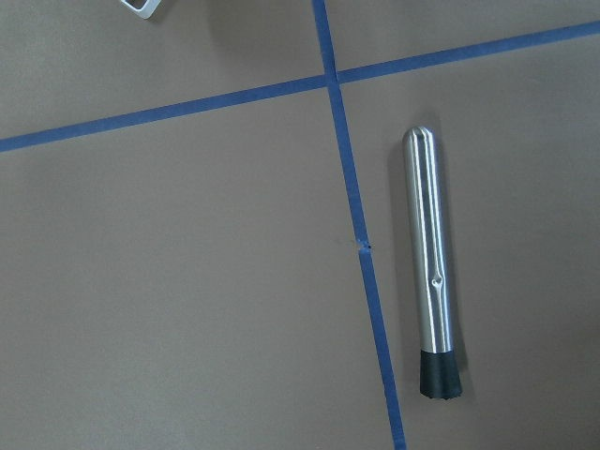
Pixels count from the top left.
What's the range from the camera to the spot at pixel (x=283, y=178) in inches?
14 inches

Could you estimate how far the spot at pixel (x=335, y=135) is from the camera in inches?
14 inches

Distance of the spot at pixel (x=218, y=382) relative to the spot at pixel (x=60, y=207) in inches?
8 inches

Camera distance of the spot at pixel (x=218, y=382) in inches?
14 inches

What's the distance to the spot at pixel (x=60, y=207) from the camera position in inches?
14 inches

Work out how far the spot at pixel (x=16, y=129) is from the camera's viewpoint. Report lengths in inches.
14 inches

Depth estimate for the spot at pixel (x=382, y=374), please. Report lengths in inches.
14 inches

